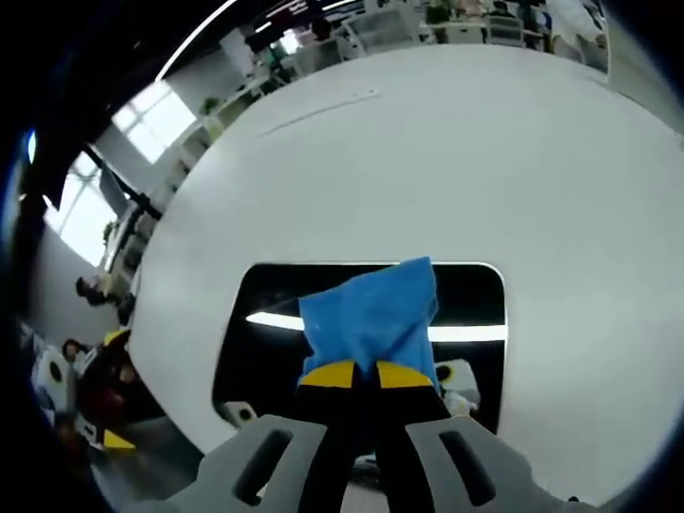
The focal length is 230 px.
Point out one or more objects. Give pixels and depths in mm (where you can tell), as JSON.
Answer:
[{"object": "bright ceiling light strip", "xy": [470, 333], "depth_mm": 118}, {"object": "white table", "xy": [428, 160], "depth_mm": 206}, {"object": "blue cleaning cloth", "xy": [369, 315], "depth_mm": 113}, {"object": "dark rectangular mirror", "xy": [470, 289]}]

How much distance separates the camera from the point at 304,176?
0.883 feet

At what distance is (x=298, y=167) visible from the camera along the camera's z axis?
28.8 cm

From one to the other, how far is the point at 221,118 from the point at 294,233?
3.864m

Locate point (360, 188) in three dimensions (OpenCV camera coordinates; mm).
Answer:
(6, -73, 218)

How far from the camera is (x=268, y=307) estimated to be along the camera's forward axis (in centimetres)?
18.3

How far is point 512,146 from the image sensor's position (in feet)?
0.578

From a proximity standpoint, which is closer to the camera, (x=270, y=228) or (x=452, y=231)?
(x=452, y=231)

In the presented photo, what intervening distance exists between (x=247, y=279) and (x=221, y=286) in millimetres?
52

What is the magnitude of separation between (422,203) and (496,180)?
0.077 meters

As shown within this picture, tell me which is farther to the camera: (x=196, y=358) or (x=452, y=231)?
(x=196, y=358)

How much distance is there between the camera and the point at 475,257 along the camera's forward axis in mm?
144

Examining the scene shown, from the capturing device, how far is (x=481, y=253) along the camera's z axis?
0.469 feet

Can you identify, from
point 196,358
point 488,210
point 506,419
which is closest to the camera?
point 506,419

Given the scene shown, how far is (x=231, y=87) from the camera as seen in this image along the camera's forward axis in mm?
3704

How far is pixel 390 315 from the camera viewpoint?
0.363 ft

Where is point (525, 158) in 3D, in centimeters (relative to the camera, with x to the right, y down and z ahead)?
(17.6, -10.6, 16.4)
